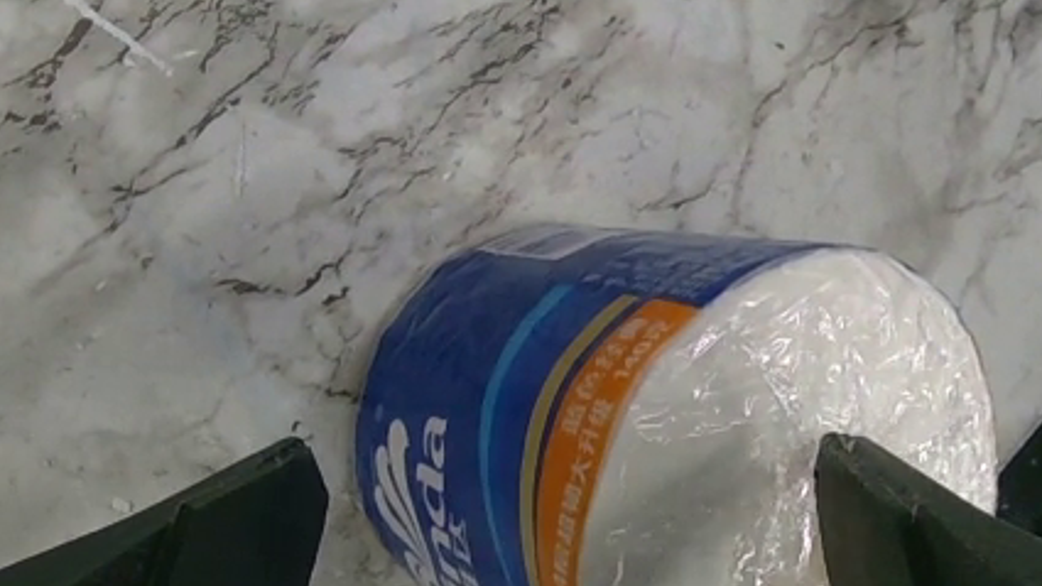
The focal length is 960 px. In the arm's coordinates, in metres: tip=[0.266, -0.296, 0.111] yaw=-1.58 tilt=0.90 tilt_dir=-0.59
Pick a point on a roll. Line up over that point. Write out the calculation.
Roll: at (594, 413)
Where the gripper would land: (552, 452)
Gap right in the picture: about 0.005 m
Gap up in the picture: about 0.007 m
Picture right, in the arm's axes = (cos(yaw), sin(yaw)) = (cos(-1.58), sin(-1.58)) = (-0.009, -1.000)
Picture up, in the arm's axes = (-sin(yaw), cos(yaw)) = (1.000, -0.009)
Move = gap right * picture right + gap up * picture up = 0.005 * (-0.009, -1.000) + 0.007 * (1.000, -0.009) = (0.007, -0.005) m
New position = tip + move = (0.266, -0.296) + (0.007, -0.005) = (0.273, -0.301) m
Distance to move = sqrt(0.007^2 + (-0.005)^2) = 0.009 m
Lined up already (within 0.02 m)? 0.009 < 0.02, so yes
